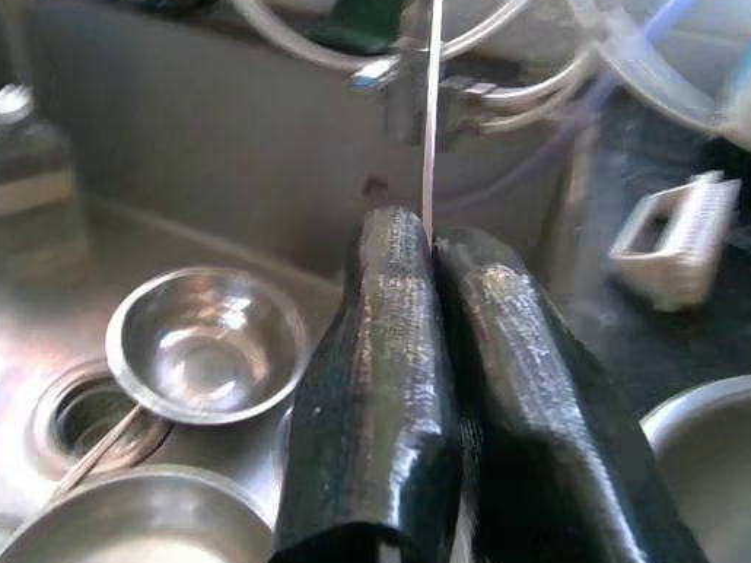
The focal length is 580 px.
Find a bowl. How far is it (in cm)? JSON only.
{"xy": [206, 346], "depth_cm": 47.6}
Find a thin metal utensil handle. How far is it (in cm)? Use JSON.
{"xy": [115, 433], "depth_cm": 41.8}
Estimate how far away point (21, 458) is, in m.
0.405
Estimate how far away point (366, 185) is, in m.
0.476
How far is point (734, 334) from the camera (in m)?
0.213
